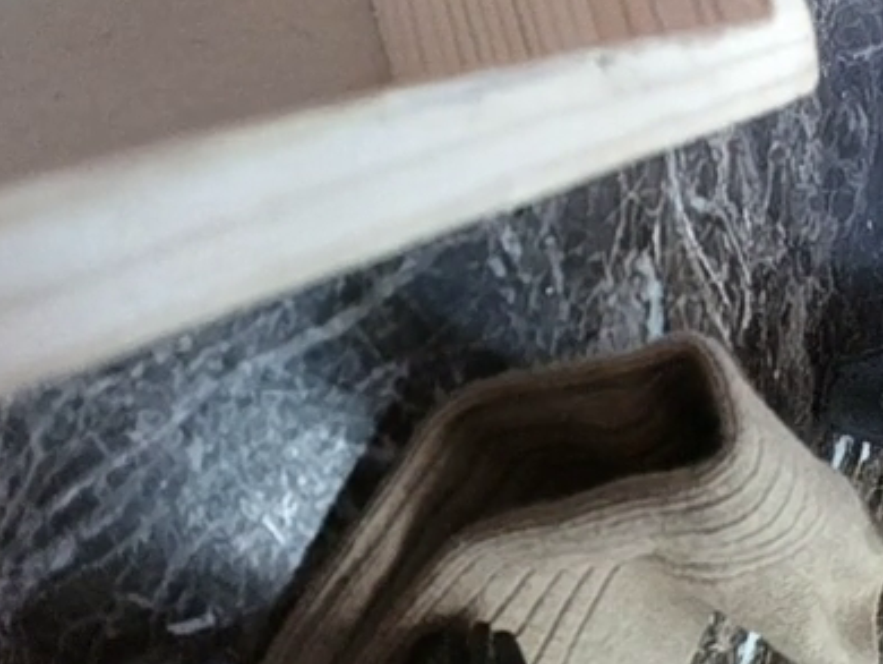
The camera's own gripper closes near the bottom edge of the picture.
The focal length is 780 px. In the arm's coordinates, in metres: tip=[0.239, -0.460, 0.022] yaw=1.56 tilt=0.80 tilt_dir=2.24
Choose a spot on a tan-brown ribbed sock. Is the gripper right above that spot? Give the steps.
Tan-brown ribbed sock: pixel (601, 504)
Where the gripper would land: (423, 635)
Error right in the picture ≈ 0.013 m
Error up in the picture ≈ 0.021 m
Picture right, in the arm's axes = (cos(yaw), sin(yaw)) = (cos(1.56), sin(1.56)) = (0.011, 1.000)
Picture up, in the arm's axes = (-sin(yaw), cos(yaw)) = (-1.000, 0.011)
Move = error right · picture right + error up · picture up = 0.013 · (0.011, 1.000) + 0.021 · (-1.000, 0.011) = (-0.021, 0.013) m
Target = tip + move = (0.239, -0.460) + (-0.021, 0.013) = (0.218, -0.447) m
Length of the move = √((-0.021)² + 0.013²) = 0.025 m
Lined up (within 0.02 m)? 0.025 ≥ 0.02, so no
